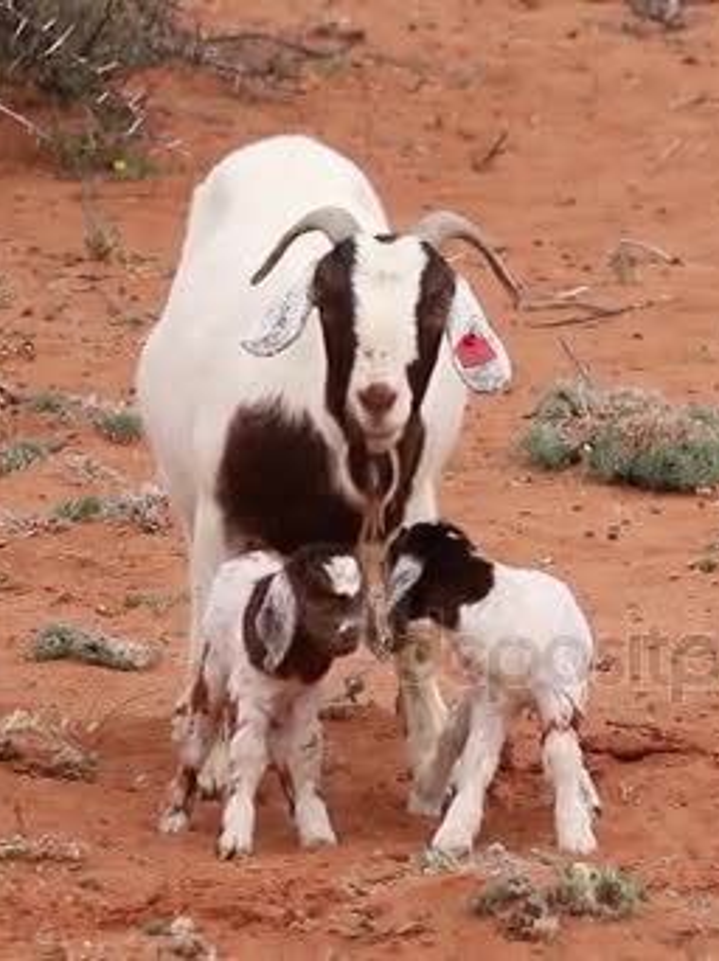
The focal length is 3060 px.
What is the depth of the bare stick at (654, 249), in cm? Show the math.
Edge pixels: (621, 239), (682, 262)
Physical size ~ 29.4 cm
Size in the image = sqrt((682 - 621)**2 + (262 - 239)**2) = 65 px
Distance = focal length * physical size / size in the image = 3060 * 29.4 / 65 = 1384.1 cm
